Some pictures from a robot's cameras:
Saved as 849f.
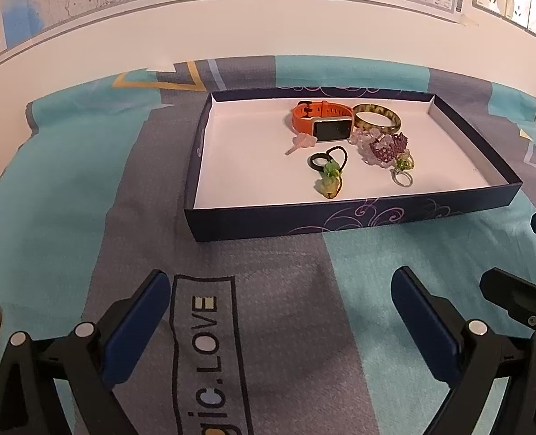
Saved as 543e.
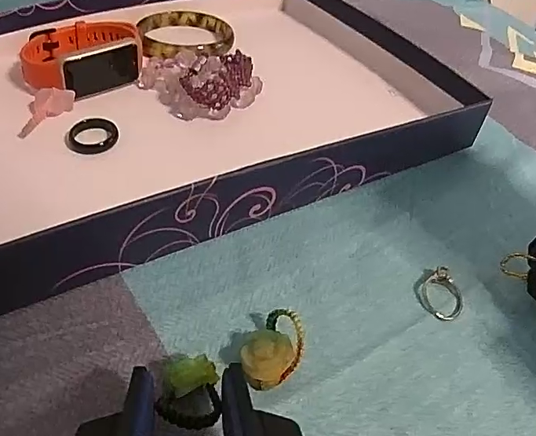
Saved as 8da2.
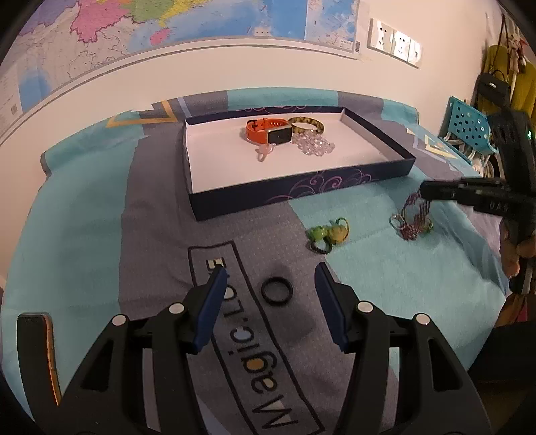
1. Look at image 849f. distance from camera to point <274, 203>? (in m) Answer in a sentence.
That's 0.209m.
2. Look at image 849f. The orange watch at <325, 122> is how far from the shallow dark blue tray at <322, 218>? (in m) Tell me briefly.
Around 0.114m, point to point.
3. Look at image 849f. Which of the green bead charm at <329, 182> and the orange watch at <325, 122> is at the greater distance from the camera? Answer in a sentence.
The more distant is the orange watch.
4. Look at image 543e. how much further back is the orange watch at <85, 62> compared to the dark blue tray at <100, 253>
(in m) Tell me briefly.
Approximately 0.066m.
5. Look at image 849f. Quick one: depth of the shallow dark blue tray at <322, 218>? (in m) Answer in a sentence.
It's roughly 0.179m from the lens.
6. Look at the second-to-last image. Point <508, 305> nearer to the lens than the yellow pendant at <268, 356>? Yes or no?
no
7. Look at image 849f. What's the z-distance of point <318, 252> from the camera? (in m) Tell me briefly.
Around 0.181m.
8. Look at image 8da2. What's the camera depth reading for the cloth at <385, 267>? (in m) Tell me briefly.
0.154m, roughly.
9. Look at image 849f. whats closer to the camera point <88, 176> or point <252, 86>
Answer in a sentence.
Point <88, 176> is closer.
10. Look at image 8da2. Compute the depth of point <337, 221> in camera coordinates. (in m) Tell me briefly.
0.179m or so.
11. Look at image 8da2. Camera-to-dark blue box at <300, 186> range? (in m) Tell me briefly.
Maybe 0.191m.
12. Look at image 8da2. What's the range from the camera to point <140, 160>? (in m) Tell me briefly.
Depth: 0.237m.
